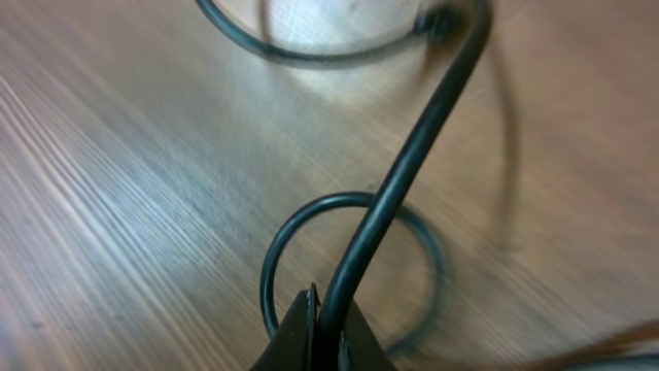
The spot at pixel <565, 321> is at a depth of 13.1 centimeters.
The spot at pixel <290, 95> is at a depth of 16.3 centimeters.
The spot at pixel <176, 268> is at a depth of 18.1 centimeters.
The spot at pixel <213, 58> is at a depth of 17.5 centimeters.
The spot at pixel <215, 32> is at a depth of 17.4 centimeters.
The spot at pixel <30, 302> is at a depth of 21.2 centimeters.
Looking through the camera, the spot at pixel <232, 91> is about 17.2 centimeters away.
